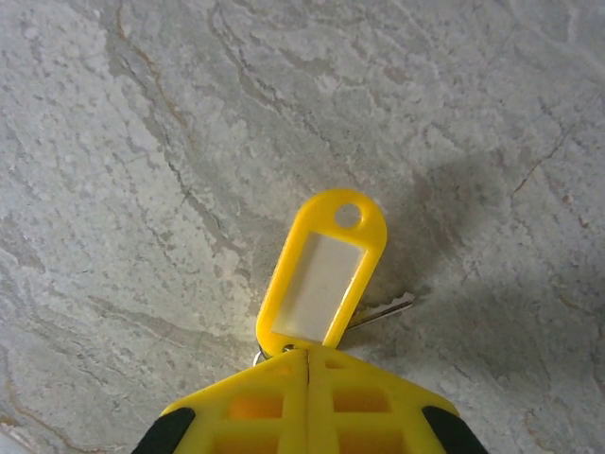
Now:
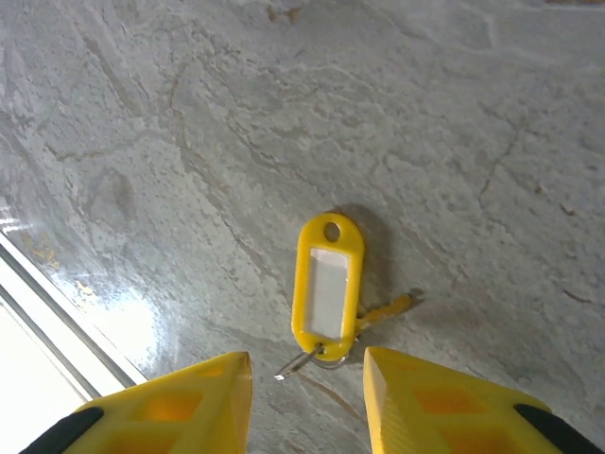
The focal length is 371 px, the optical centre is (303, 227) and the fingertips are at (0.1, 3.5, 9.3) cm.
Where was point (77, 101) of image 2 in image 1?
out of view
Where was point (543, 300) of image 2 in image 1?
[540, 303]
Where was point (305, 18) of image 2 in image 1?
out of view
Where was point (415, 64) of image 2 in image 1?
[488, 32]
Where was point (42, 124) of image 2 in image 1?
out of view
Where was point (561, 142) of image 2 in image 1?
[597, 157]
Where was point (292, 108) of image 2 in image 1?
[321, 32]
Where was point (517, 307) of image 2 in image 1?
[516, 309]
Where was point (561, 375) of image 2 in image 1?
[535, 373]
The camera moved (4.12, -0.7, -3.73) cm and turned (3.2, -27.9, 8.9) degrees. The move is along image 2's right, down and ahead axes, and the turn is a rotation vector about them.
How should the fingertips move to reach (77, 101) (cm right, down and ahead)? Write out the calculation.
Same point in image 1: out of view, so can't triangulate
Depth by eye ≈ 16.7 cm
Right of the camera = (x - centre x) * depth / focal length = (77 - 303) * 16.7 / 371 = -10.2 cm
Down from the camera = (y - centre y) * depth / focal length = (101 - 227) * 16.7 / 371 = -5.7 cm
Offset = (right, down, depth) - fingertips = (-10.2, -5.7, 16.7) - (0.1, 3.5, 9.3) = (-10.3, -9.2, 7.4) cm
If I closed now, would that point be between the fingertips? no
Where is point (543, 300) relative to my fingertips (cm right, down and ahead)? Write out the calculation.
Same point in image 1: (540, 303)
Lens distortion: small
With the camera's turn undone = (540, 303) rotated by (-3.2, 27.9, -8.9) degrees = (991, 302)
Disparity in x = 991 - 543 = 448 px
Pixels from centre = 991 - 303 = 688 px
Depth = (focal length * move right - pixels from centre * move ahead) / disparity = (371 * 4.12 - 688 * (-3.73)) / 448 = (1528.52 - (-2566.24)) / 448 = 4094.76 / 448 = 9.1 cm
Right of the camera = (x - centre x) * depth / focal length = (543 - 303) * 9.1 / 371 = 5.9 cm
Down from the camera = (y - centre y) * depth / focal length = (300 - 227) * 9.1 / 371 = 1.8 cm
Offset = (right, down, depth) - fingertips = (5.9, 1.8, 9.1) - (0.1, 3.5, 9.3) = (5.8, -1.7, -0.2) cm
If I closed now, would that point be between the fingertips? no
